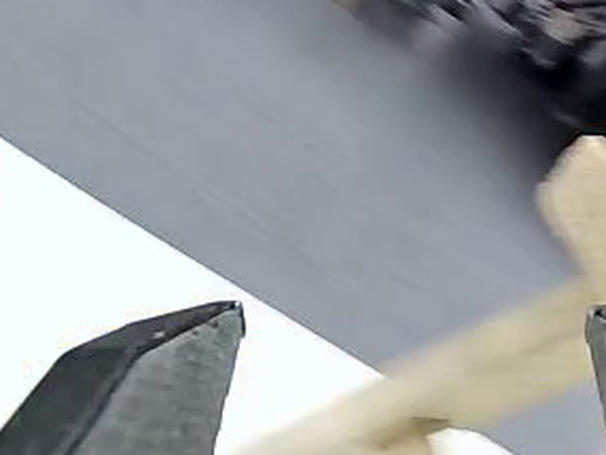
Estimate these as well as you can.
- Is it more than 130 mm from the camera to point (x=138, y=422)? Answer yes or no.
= No
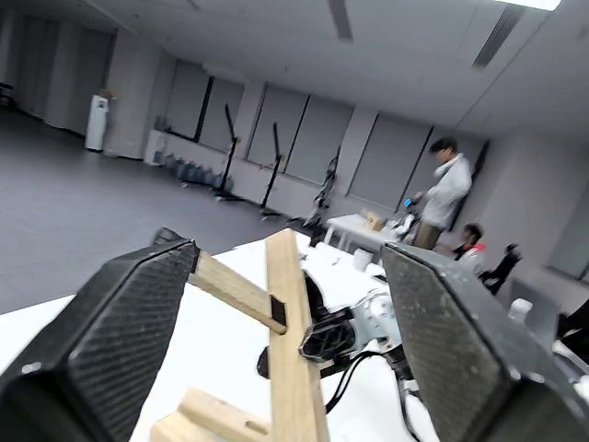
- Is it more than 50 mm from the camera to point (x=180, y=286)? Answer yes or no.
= Yes
